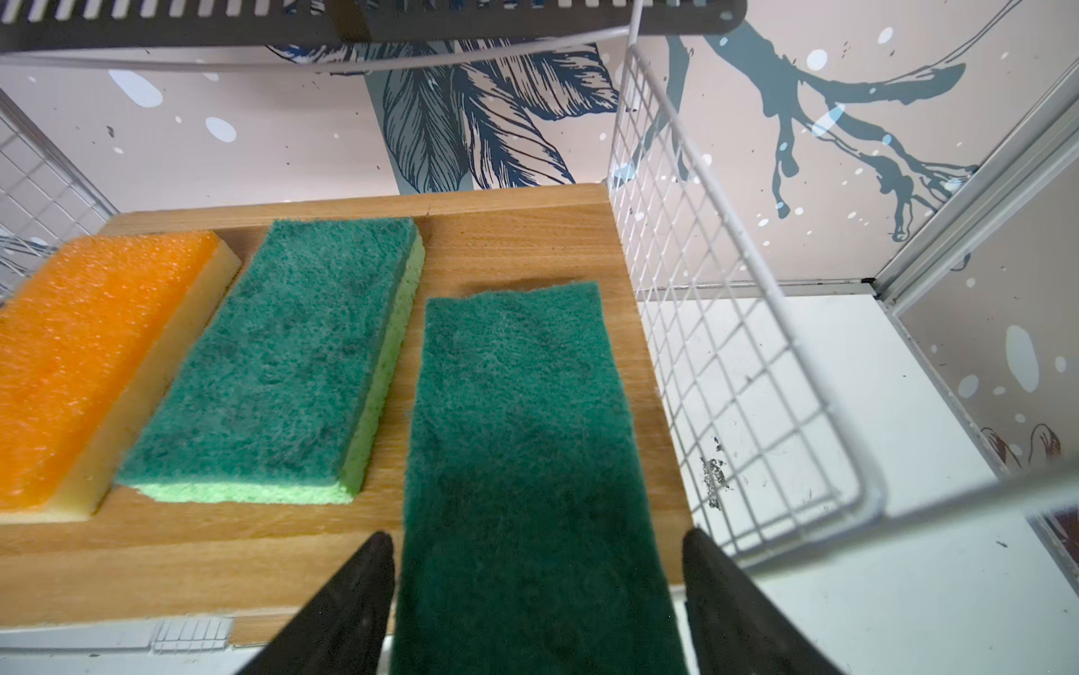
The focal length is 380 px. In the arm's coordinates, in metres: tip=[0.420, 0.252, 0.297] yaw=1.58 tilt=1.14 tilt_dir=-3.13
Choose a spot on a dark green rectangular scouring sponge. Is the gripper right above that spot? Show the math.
Dark green rectangular scouring sponge: pixel (526, 437)
Where the gripper would land: (534, 553)
Gap right in the image: about -0.002 m
Gap up in the image: about 0.029 m
Image right, in the arm's axes = (cos(yaw), sin(yaw)) = (cos(1.58), sin(1.58)) = (-0.009, 1.000)
Image up, in the arm's axes = (-sin(yaw), cos(yaw)) = (-1.000, -0.009)
Move = gap right * image right + gap up * image up = -0.002 * (-0.009, 1.000) + 0.029 * (-1.000, -0.009) = (-0.029, -0.002) m
Goal = tip + move = (0.420, 0.252) + (-0.029, -0.002) = (0.391, 0.250) m
Distance to move = sqrt((-0.029)^2 + (-0.002)^2) = 0.029 m
Lined up (within 0.02 m)? 0.029 >= 0.02, so no
